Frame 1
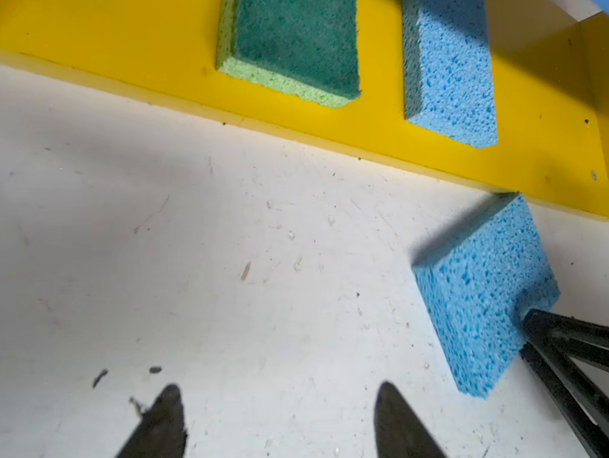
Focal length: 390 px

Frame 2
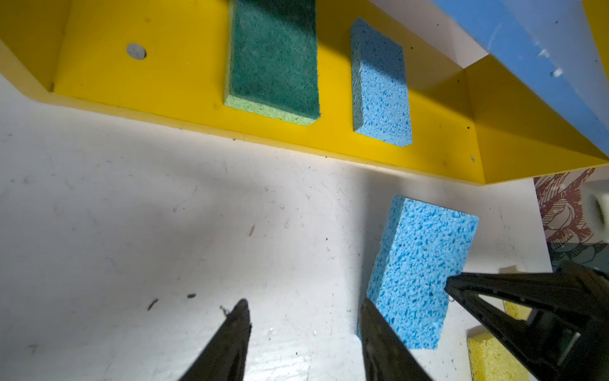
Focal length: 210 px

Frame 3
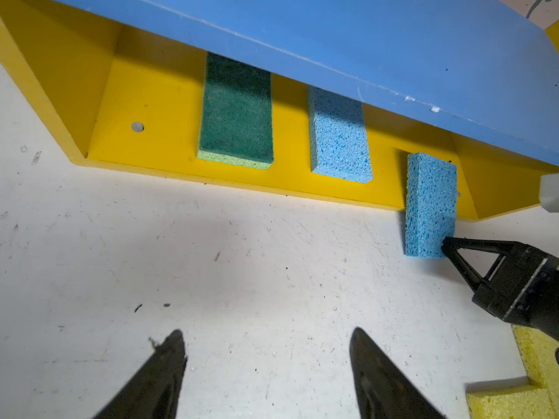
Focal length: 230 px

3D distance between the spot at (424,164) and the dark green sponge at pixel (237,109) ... 24.4 centimeters
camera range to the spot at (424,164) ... 31.2 centimeters
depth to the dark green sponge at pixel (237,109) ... 22.5 centimeters
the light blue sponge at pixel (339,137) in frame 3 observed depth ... 28.0 centimeters
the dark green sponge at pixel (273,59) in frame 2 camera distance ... 15.7 centimeters
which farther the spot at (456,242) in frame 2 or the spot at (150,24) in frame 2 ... the spot at (456,242) in frame 2
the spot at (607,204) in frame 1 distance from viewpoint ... 39.1 centimeters
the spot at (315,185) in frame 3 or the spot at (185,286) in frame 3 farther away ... the spot at (315,185) in frame 3
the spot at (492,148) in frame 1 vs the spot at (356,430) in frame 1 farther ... the spot at (492,148) in frame 1
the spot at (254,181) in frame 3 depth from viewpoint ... 23.2 centimeters
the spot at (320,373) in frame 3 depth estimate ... 21.4 centimeters
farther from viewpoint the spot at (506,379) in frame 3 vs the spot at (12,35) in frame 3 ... the spot at (506,379) in frame 3
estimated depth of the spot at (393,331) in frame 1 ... 23.3 centimeters
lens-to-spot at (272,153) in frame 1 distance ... 19.9 centimeters
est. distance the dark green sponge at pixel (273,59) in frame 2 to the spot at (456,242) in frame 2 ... 20.3 centimeters
